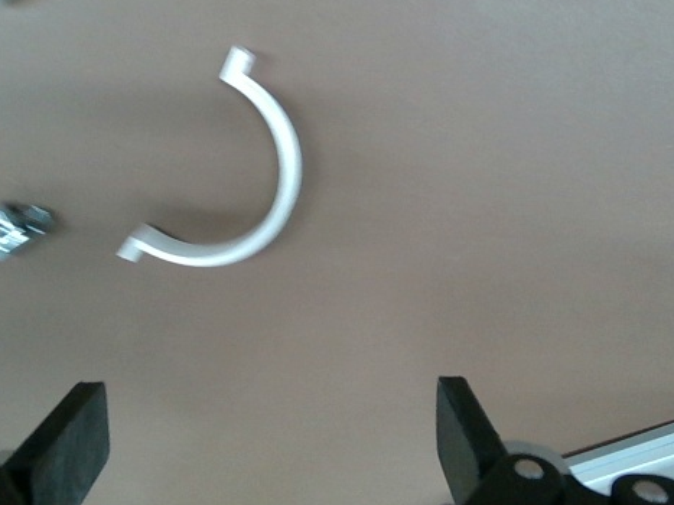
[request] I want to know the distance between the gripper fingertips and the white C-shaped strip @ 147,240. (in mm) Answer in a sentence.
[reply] Distance is 314 millimetres.
